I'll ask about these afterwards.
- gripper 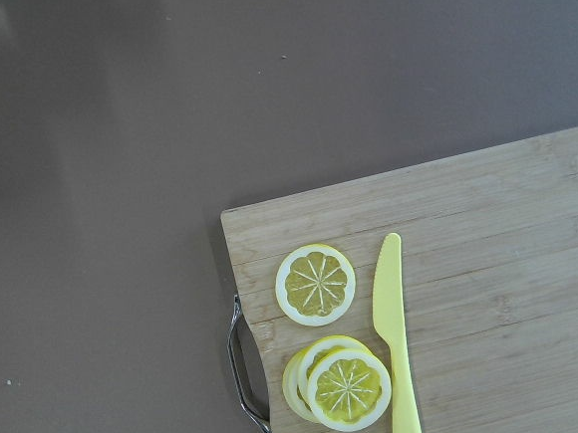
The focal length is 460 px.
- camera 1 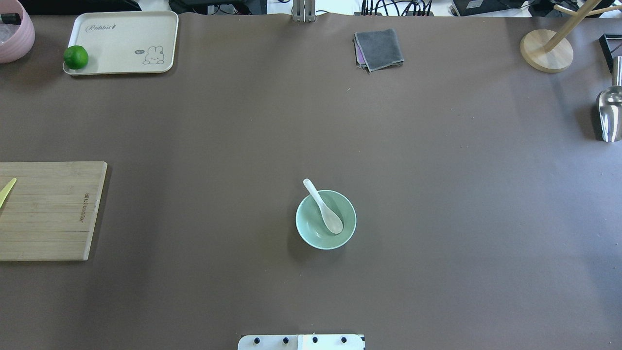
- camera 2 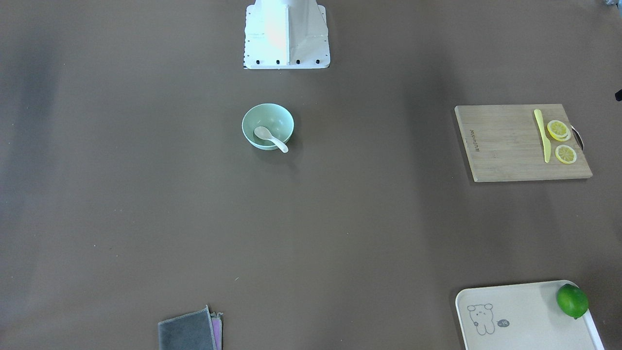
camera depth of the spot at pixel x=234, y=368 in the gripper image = 34.6 centimetres.
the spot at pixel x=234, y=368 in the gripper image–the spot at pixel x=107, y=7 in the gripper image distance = 28.8 centimetres.
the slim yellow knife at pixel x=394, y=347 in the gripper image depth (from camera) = 33.4 centimetres.
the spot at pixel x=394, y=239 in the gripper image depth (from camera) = 33.9 centimetres.
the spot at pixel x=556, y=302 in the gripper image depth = 34.6 centimetres.
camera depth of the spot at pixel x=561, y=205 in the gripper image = 34.7 centimetres.
